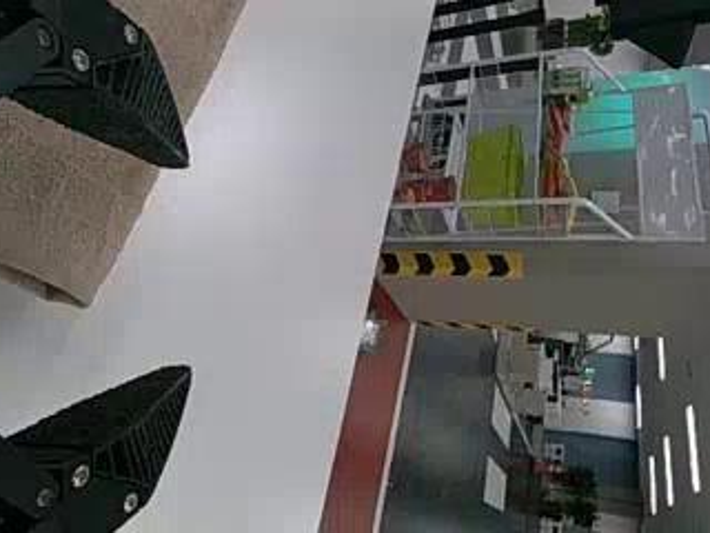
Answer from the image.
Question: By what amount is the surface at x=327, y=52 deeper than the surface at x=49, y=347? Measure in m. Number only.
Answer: 0.27

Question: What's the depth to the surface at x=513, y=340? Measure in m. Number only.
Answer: 6.89

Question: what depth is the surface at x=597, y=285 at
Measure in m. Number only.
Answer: 2.23

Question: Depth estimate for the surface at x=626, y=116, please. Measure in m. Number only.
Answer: 2.25

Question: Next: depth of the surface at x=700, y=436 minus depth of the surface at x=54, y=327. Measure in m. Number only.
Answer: 6.08

